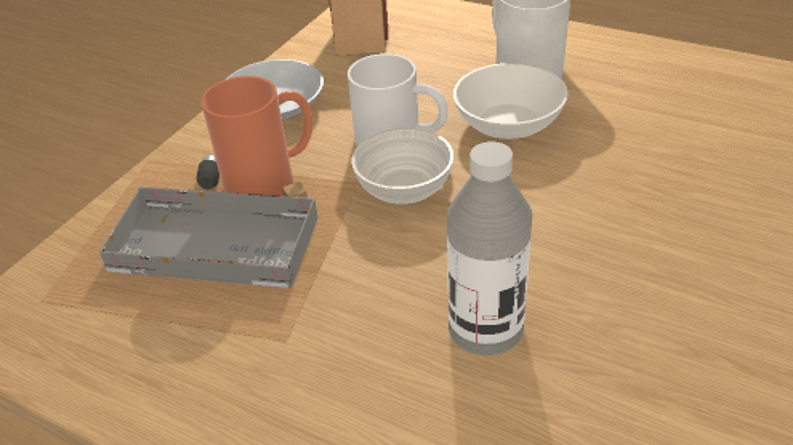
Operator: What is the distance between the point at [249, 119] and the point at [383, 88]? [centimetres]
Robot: 15.2 centimetres
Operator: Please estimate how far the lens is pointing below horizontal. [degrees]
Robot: 40°
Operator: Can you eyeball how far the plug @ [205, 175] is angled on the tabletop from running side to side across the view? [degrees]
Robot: 86°
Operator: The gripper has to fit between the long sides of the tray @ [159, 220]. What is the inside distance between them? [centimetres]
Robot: 9.9 centimetres
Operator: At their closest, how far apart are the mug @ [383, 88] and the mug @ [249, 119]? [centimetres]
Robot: 4.9 centimetres
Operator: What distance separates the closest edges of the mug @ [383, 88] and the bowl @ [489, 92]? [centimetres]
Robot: 1.7 centimetres
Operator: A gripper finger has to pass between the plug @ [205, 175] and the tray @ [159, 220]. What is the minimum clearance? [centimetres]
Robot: 2.7 centimetres
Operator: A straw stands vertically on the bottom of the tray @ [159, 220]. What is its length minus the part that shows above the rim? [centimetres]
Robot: 2.4 centimetres
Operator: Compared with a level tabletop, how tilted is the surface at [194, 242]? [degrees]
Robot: 0°
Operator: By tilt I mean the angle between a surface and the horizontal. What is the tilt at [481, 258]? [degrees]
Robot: 90°
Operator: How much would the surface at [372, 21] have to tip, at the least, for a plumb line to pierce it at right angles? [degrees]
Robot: 77°
